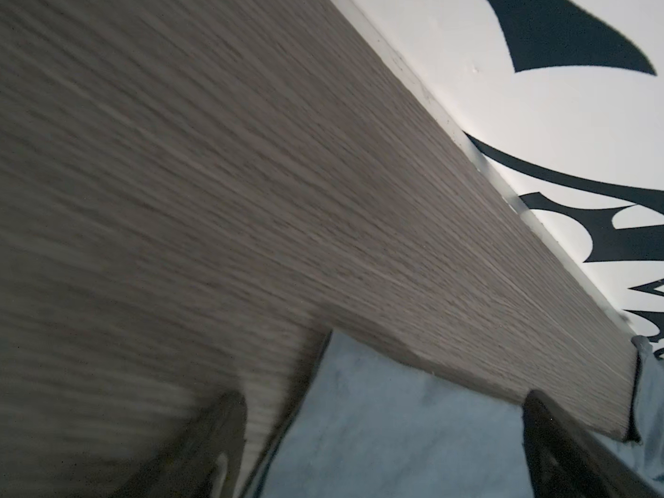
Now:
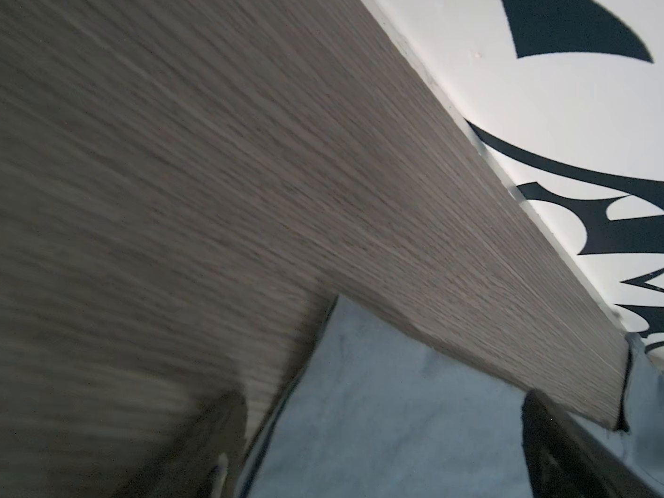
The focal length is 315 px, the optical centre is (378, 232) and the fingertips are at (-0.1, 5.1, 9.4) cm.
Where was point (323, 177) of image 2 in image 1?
[315, 209]
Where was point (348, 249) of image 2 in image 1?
[342, 280]
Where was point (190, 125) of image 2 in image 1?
[175, 168]
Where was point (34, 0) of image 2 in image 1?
[11, 56]
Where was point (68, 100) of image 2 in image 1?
[49, 154]
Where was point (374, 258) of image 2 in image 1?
[369, 286]
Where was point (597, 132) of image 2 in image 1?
[600, 143]
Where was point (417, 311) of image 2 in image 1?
[416, 337]
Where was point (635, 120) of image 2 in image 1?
[639, 131]
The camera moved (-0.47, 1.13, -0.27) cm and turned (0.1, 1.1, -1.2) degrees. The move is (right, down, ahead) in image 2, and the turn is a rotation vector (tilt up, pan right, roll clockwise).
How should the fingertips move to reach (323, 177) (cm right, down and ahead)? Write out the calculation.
Same point in image 1: (315, 209)
Lens distortion: small
Without the rotation = (315, 209) rotated by (-0.1, -1.1, 1.2) degrees = (309, 208)
Disparity in y = 208 - 177 = 31 px
Pixels from centre = 208 - 232 = -24 px
Depth = (focal length * move down - pixels from centre * move ahead) / disparity = (315 * 1.13 - (-24) * (-0.27)) / 31 = (355.95 - 6.48) / 31 = 349.47 / 31 = 11.3 cm
Right of the camera ~ -2.0 cm
Down from the camera ~ -1.8 cm
Offset = (right, down, depth) - fingertips = (-2.0, -1.8, 11.3) - (-0.1, 5.1, 9.4) = (-1.9, -6.9, 1.9) cm
Between the fingers? no
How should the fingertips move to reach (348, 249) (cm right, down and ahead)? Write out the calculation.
Same point in image 1: (342, 280)
Lens distortion: small
Without the rotation = (342, 280) rotated by (-0.1, -1.1, 1.2) degrees = (335, 280)
Disparity in y = 280 - 249 = 31 px
Pixels from centre = 280 - 232 = 48 px
Depth = (focal length * move down - pixels from centre * move ahead) / disparity = (315 * 1.13 - 48 * (-0.27)) / 31 = (355.95 - (-12.96)) / 31 = 368.91 / 31 = 11.9 cm
Right of the camera = (x - centre x) * depth / focal length = (348 - 378) * 11.9 / 315 = -1.1 cm
Down from the camera = (y - centre y) * depth / focal length = (249 - 232) * 11.9 / 315 = 0.6 cm
Offset = (right, down, depth) - fingertips = (-1.1, 0.6, 11.9) - (-0.1, 5.1, 9.4) = (-1.0, -4.5, 2.5) cm
Between the fingers? no
